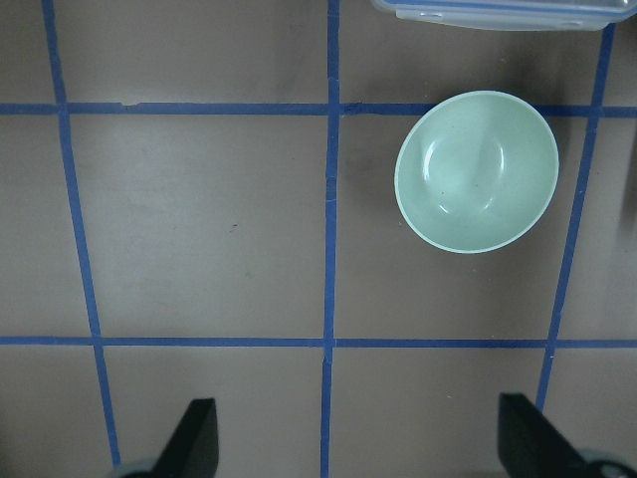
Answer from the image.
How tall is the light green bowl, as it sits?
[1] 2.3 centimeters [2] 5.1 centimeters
[2] 5.1 centimeters
